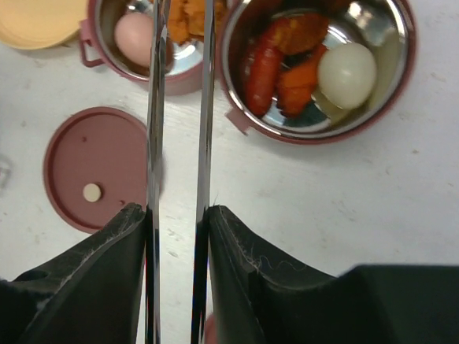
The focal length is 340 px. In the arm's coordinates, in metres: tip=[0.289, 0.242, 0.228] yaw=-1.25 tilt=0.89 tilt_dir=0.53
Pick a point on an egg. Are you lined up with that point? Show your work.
Egg: pixel (348, 68)
Where the gripper would land if lowered straight down: (230, 182)
Gap right in the image ≈ 0.107 m
Gap up in the image ≈ 0.103 m
Image right, in the arm's axes = (cos(yaw), sin(yaw)) = (cos(-1.25), sin(-1.25)) = (0.315, -0.949)
Image up, in the arm's axes = (-sin(yaw), cos(yaw)) = (0.949, 0.315)
Move = gap right × image right + gap up × image up = 0.107 × (0.315, -0.949) + 0.103 × (0.949, 0.315) = (0.131, -0.069) m
New position = tip + move = (0.289, 0.242) + (0.131, -0.069) = (0.420, 0.173) m
Length of the move = √(0.131² + (-0.069)²) = 0.148 m
Lined up (within 0.02 m)? 0.148 ≥ 0.02, so no
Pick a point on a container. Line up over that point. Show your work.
Container: pixel (364, 5)
Where the gripper would land if lowered straight down: (230, 182)
Gap right in the image ≈ 0.114 m
Gap up in the image ≈ 0.147 m
Image right, in the arm's axes = (cos(yaw), sin(yaw)) = (cos(-1.25), sin(-1.25)) = (0.315, -0.949)
Image up, in the arm's axes = (-sin(yaw), cos(yaw)) = (0.949, 0.315)
Move = gap right × image right + gap up × image up = 0.114 × (0.315, -0.949) + 0.147 × (0.949, 0.315) = (0.175, -0.062) m
New position = tip + move = (0.289, 0.242) + (0.175, -0.062) = (0.464, 0.180) m
Length of the move = √(0.175² + (-0.062)²) = 0.186 m
Lined up already (within 0.02 m)? 0.186 ≥ 0.02, so no
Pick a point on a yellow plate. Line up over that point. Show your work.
Yellow plate: pixel (31, 11)
Where the gripper would land if lowered straight down: (230, 182)
Gap right in the image ≈ -0.244 m
Gap up in the image ≈ 0.208 m
Image right, in the arm's axes = (cos(yaw), sin(yaw)) = (cos(-1.25), sin(-1.25)) = (0.315, -0.949)
Image up, in the arm's axes = (-sin(yaw), cos(yaw)) = (0.949, 0.315)
Move = gap right × image right + gap up × image up = -0.244 × (0.315, -0.949) + 0.208 × (0.949, 0.315) = (0.121, 0.297) m
New position = tip + move = (0.289, 0.242) + (0.121, 0.297) = (0.410, 0.539) m
Length of the move = √(0.121² + 0.297²) = 0.321 m
Lined up already (within 0.02 m)? 0.321 ≥ 0.02, so no
